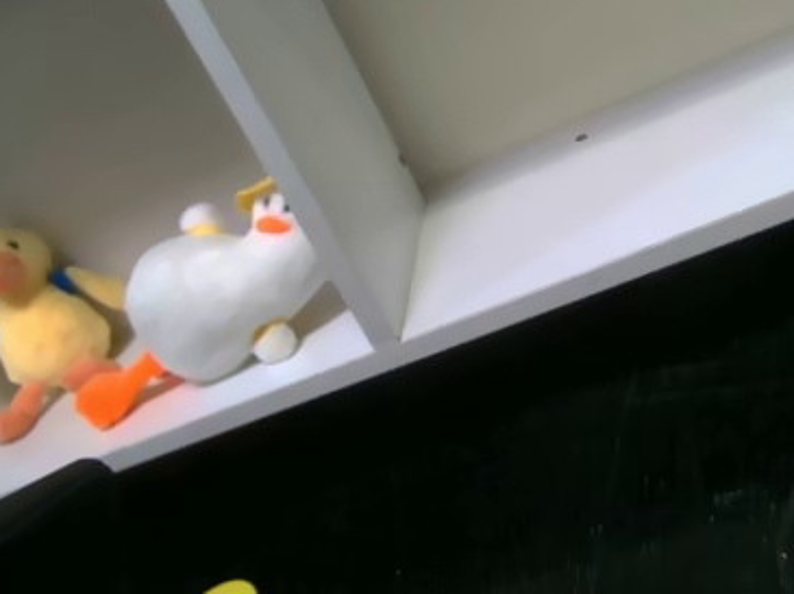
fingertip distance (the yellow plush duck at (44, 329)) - 431 mm.
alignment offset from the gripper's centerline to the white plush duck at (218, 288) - Left: 122 mm and down: 102 mm.
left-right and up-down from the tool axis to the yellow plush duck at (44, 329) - Left: 265 mm and down: 174 mm.
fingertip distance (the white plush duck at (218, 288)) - 274 mm.
